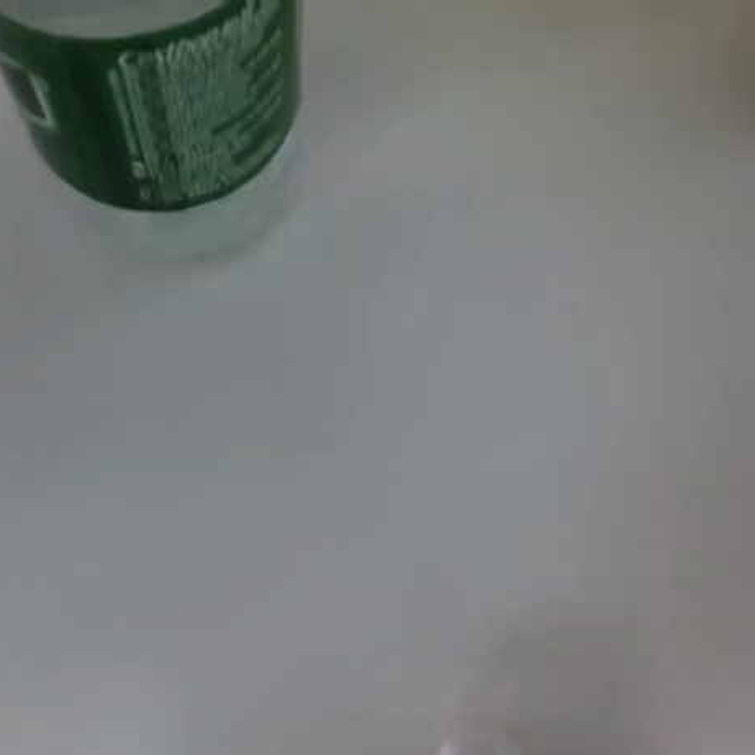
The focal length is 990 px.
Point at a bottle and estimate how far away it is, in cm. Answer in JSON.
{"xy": [159, 105], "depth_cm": 16.9}
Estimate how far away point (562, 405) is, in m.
0.213
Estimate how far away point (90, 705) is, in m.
0.198
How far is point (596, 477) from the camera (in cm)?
20.7
